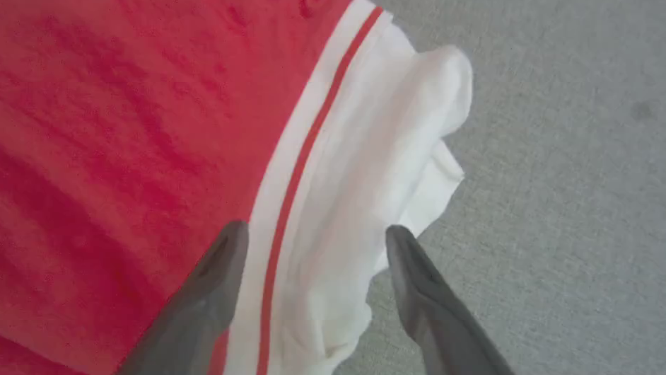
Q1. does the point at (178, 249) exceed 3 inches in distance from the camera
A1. Yes

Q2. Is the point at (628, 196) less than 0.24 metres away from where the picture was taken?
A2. Yes

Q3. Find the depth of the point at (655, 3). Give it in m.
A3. 0.210 metres

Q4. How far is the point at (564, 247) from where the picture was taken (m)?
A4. 0.162 metres

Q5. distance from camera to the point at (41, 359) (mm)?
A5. 99 millimetres

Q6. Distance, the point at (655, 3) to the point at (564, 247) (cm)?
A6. 16.4 centimetres

